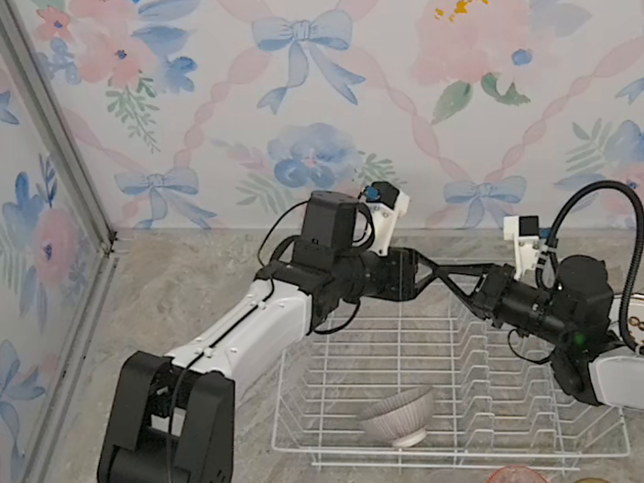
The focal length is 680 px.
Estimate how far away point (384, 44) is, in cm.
98.9
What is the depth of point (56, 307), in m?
1.126
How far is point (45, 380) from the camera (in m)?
1.082
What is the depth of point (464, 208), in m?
1.228
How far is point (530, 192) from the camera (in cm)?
120.2
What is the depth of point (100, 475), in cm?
55.1
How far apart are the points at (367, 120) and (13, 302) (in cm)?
59.9
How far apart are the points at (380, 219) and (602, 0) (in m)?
0.444
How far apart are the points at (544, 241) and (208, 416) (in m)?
0.518
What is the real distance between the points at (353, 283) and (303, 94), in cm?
39.0
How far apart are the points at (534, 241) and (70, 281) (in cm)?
78.7
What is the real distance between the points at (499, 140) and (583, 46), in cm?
19.3
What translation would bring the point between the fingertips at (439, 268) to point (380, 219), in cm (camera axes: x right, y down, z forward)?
-7.8, -6.0, -5.3
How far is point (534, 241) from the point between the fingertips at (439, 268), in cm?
13.0
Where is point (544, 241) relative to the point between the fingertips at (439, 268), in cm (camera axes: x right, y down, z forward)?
13.4, -3.4, -3.3
